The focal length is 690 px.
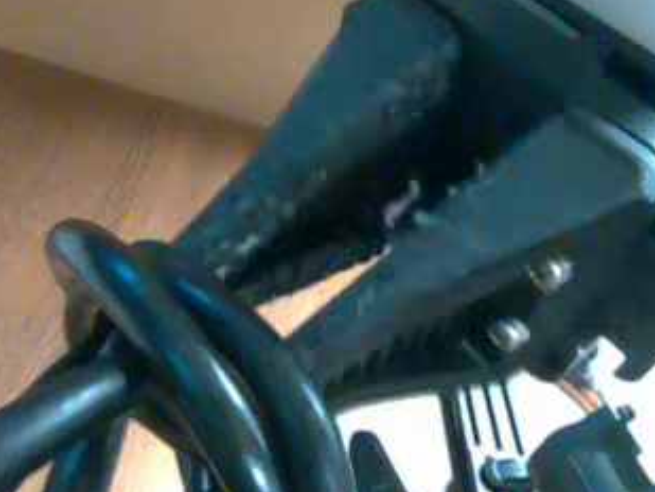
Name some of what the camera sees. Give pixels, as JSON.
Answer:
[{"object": "cables", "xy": [257, 384]}]

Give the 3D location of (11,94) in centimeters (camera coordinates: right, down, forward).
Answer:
(-35.2, -16.9, 75.9)

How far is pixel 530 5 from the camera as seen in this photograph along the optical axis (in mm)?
136

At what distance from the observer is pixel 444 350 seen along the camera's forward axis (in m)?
0.14

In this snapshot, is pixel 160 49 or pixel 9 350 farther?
pixel 160 49

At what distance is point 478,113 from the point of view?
0.14 m

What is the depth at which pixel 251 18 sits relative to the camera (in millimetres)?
804

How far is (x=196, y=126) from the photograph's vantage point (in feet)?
2.75

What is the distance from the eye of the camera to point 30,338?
1.720 ft

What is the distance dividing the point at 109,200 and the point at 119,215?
0.02m

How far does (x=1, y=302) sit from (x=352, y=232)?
0.48 m

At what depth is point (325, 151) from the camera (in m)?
0.12

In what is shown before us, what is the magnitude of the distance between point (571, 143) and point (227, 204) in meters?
0.06

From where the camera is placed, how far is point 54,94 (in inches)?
31.04

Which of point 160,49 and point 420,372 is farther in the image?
point 160,49

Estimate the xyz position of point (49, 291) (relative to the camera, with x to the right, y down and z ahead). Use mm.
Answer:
(-228, 37, 565)

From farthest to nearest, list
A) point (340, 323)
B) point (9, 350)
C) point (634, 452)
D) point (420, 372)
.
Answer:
point (9, 350) > point (634, 452) > point (420, 372) > point (340, 323)

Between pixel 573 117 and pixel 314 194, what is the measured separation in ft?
0.15
